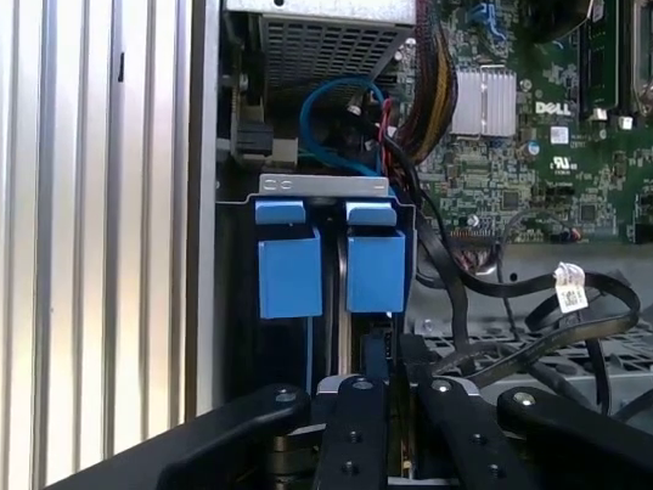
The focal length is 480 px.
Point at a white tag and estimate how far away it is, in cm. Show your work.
Position in the image: (567, 292)
Opposite edges: (567, 264), (574, 310)
Apparent size = √((574 - 567)² + (310 - 264)²) = 47 px
Physical size ≈ 2.0 cm
Distance from the camera = focal length · physical size / apparent size = 480 · 2.0 / 47 = 20.4 cm
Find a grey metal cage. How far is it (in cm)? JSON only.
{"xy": [325, 186], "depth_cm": 16.4}
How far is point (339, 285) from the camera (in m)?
0.169
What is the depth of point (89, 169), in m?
0.298
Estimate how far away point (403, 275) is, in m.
0.169
